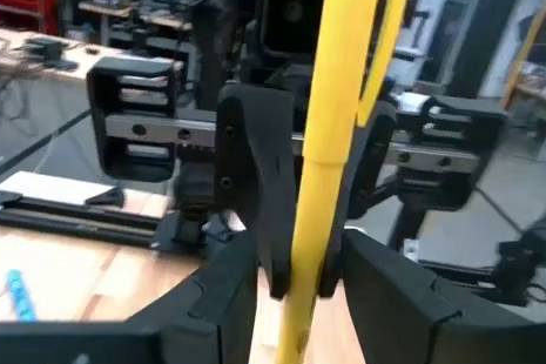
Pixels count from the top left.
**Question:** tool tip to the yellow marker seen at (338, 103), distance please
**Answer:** Something like 4.4 cm.

